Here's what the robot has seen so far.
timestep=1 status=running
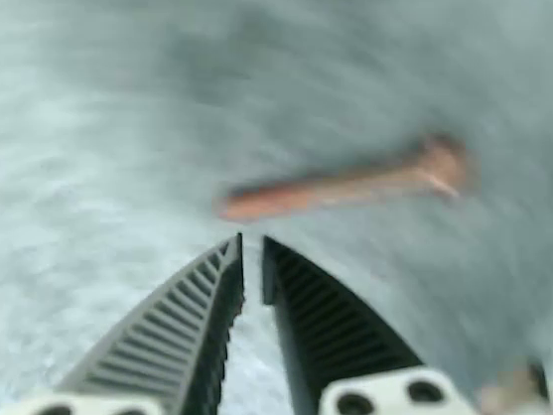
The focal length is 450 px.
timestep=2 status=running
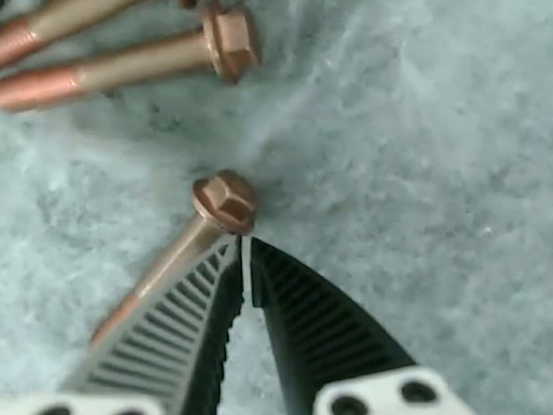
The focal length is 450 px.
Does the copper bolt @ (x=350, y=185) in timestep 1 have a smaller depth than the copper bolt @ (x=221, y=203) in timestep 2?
no

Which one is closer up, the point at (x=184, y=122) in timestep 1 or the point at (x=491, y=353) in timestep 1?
the point at (x=184, y=122) in timestep 1

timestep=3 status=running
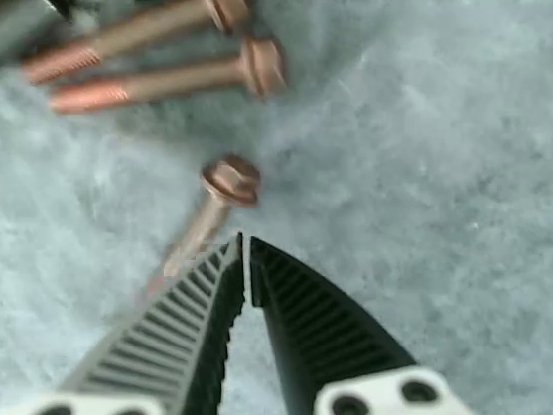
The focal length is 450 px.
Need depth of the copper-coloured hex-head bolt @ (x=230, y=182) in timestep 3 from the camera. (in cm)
14.6 cm

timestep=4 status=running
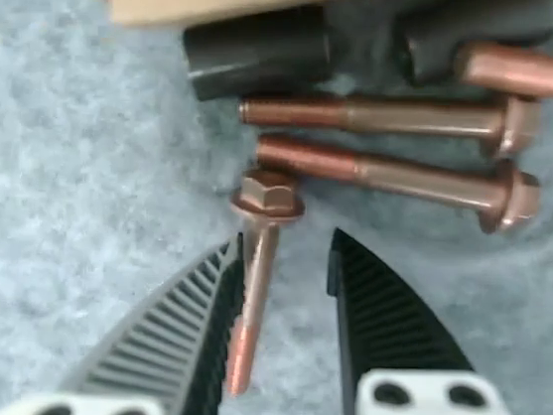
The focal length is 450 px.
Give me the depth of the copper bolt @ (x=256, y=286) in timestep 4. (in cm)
13.0 cm

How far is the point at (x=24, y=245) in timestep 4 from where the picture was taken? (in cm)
15.1 cm

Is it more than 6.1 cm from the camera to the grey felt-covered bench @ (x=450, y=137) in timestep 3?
yes

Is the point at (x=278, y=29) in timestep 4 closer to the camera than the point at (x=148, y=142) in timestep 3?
yes

